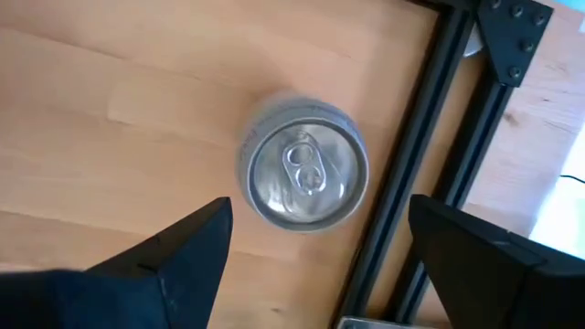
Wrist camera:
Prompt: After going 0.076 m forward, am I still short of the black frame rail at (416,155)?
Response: yes

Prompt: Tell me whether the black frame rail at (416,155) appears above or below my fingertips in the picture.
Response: above

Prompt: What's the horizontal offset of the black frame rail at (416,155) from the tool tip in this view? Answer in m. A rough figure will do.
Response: 0.09 right

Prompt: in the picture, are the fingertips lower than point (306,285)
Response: no

